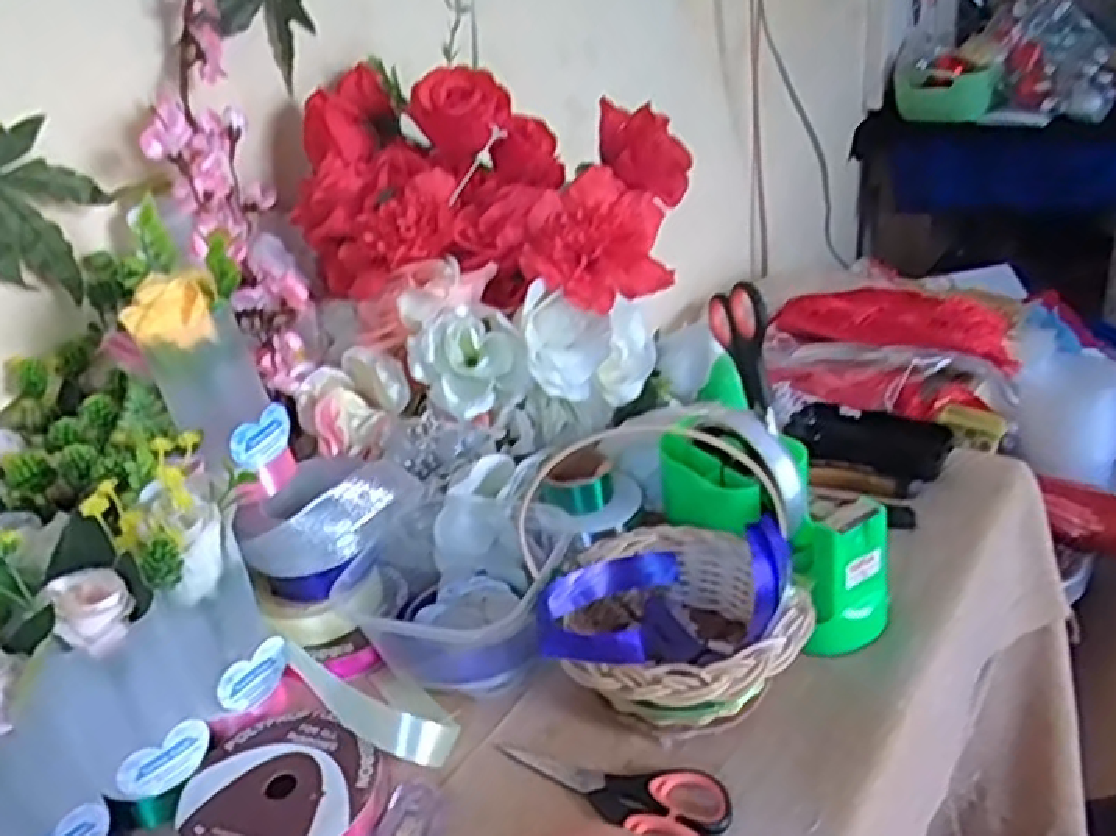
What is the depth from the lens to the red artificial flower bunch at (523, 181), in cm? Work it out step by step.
Edges: (302, 139), (692, 166)
Physical size parallel to the image plane ≈ 27.3 cm
Size in pixels = √((692 − 302)² + (166 − 139)²) = 391 px
Focal length ≈ 900 px
Distance = focal length × physical size ÷ size in pixels = 900 × 27.3 ÷ 391 = 62.8 cm
